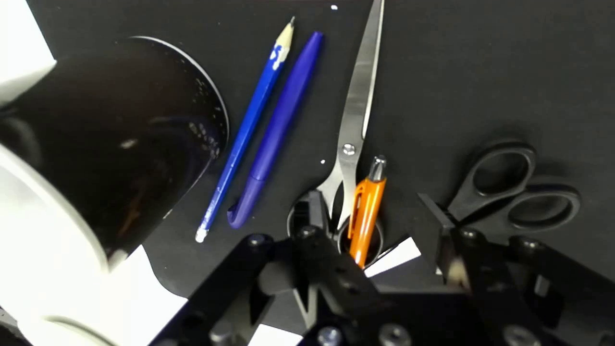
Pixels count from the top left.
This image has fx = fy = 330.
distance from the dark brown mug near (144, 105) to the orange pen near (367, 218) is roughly 12 centimeters
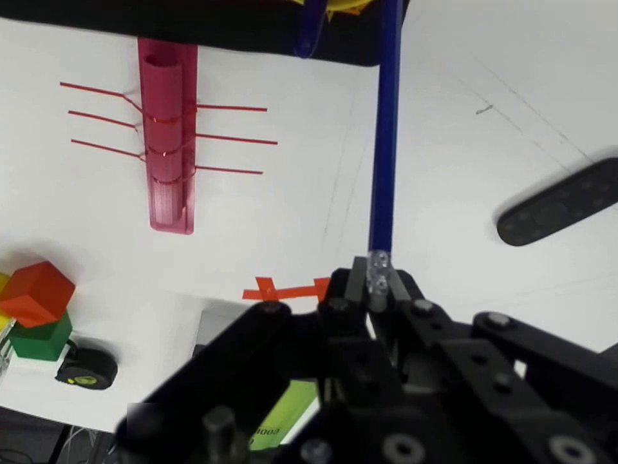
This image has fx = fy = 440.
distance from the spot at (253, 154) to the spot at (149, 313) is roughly 28 centimeters
